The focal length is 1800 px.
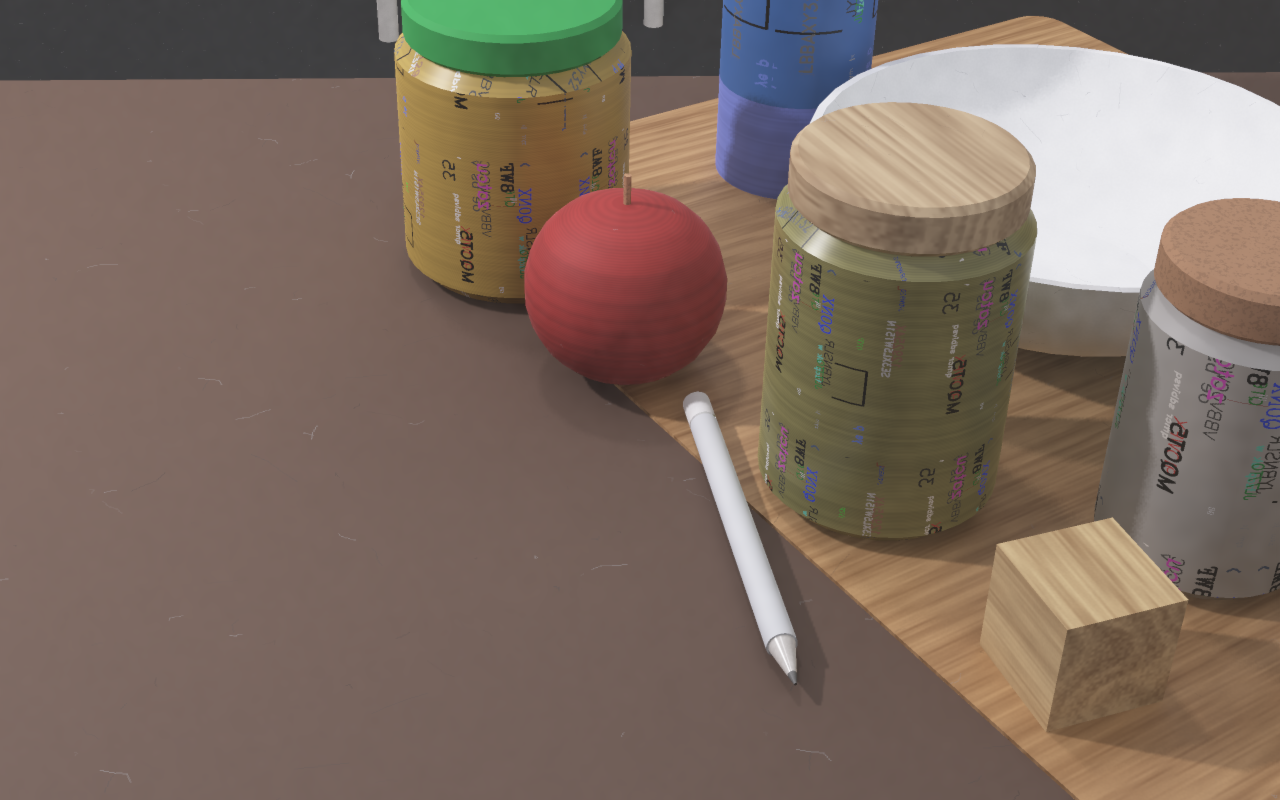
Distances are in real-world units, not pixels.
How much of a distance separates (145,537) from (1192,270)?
1.016ft

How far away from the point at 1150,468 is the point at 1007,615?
0.06 m

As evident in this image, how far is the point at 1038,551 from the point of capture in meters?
0.48

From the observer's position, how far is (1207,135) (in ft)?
2.26

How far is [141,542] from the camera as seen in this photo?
0.54m

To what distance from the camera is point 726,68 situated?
70.6 cm

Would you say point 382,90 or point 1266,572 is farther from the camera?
point 382,90

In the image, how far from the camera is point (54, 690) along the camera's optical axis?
484mm

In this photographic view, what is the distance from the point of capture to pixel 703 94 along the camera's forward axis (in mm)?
800

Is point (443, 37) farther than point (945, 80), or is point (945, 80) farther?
point (945, 80)

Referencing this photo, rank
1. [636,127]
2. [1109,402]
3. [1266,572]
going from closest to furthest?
[1266,572], [1109,402], [636,127]

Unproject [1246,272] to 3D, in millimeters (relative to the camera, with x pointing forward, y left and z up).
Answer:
(472, -159, 33)

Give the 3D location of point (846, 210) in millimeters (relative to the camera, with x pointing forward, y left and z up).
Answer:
(482, -55, 51)

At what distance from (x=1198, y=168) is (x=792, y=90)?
15.9cm

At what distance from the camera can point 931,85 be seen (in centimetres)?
70.5

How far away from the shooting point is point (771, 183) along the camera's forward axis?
71.5 cm

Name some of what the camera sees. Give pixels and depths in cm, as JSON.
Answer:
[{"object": "pen", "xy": [742, 534], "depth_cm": 52.9}]

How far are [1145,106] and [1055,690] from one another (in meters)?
0.32
